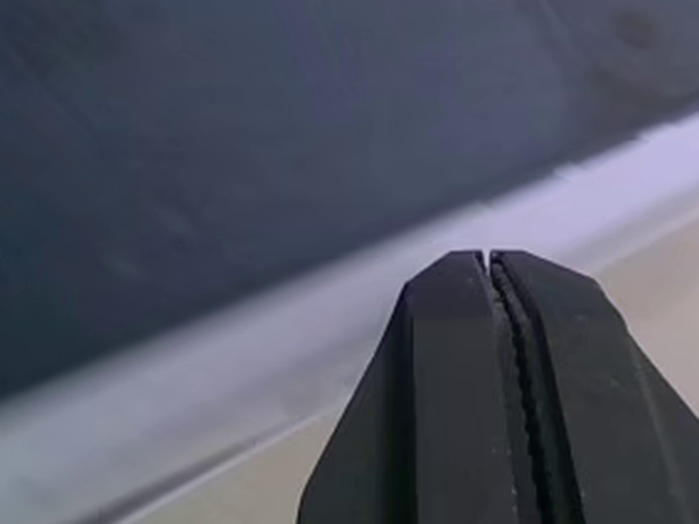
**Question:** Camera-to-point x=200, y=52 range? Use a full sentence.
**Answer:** The estimated depth of point x=200, y=52 from the camera is 4.1 inches.

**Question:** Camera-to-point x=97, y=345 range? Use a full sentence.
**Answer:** The estimated depth of point x=97, y=345 from the camera is 3.6 inches.

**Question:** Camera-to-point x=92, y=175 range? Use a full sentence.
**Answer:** The estimated depth of point x=92, y=175 from the camera is 3.8 inches.

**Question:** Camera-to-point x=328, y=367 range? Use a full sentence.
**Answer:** The estimated depth of point x=328, y=367 from the camera is 3.8 inches.

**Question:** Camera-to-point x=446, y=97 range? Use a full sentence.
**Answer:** The estimated depth of point x=446, y=97 from the camera is 4.3 inches.

